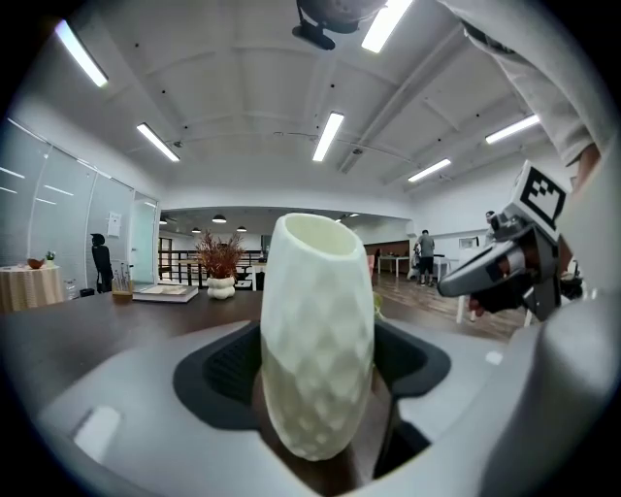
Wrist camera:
Prompt: What's the range from the camera to the spot at pixel x=357, y=160?
Response: 3.28 metres

Prompt: please estimate depth for the spot at pixel x=320, y=181
Response: 3.79 metres

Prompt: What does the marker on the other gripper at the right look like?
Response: It is a square marker with a blocky black and white pattern.

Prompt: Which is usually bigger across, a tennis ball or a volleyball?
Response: A volleyball

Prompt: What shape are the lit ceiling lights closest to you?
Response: Long, thin rectangular bars

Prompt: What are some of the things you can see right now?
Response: Vases, dried plant, table, ceiling lights, people

